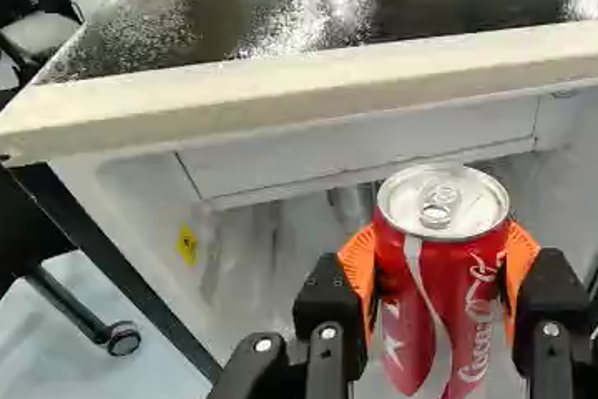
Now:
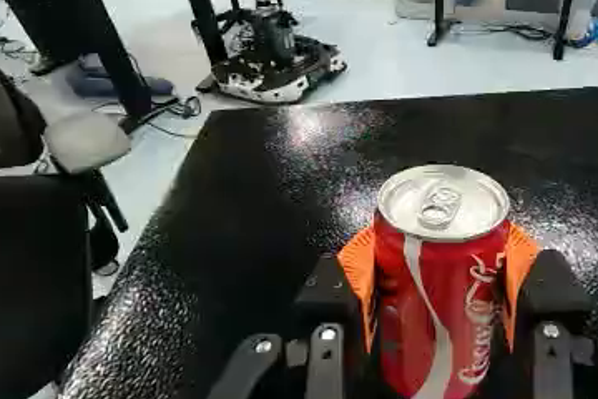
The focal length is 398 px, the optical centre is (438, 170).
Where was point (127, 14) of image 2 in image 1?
out of view
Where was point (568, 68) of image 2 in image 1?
hidden
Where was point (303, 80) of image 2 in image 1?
hidden
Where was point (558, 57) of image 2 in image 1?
out of view
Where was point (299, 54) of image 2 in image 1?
out of view
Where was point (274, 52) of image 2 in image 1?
out of view
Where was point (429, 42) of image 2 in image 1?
out of view
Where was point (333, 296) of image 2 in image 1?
on the gripper
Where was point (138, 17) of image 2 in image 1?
out of view
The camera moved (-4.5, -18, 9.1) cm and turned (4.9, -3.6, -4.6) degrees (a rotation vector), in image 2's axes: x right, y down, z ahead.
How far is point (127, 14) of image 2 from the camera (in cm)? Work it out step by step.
In image 1: out of view, so can't triangulate
Estimated depth ≈ 325.9 cm
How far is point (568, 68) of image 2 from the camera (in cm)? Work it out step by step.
In image 1: hidden, so can't triangulate
Estimated depth ≈ 259.6 cm
